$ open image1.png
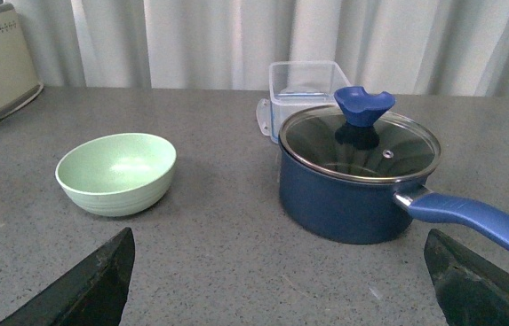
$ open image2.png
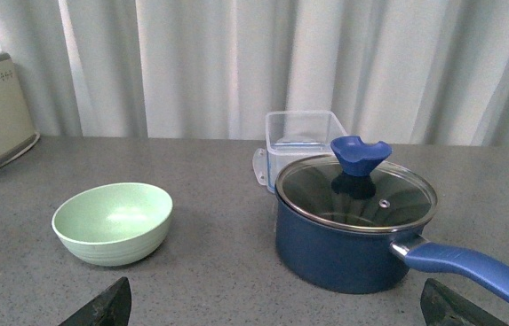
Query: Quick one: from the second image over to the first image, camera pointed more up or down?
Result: down
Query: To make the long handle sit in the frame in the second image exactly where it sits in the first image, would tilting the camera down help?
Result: yes
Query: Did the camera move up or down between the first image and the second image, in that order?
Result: up
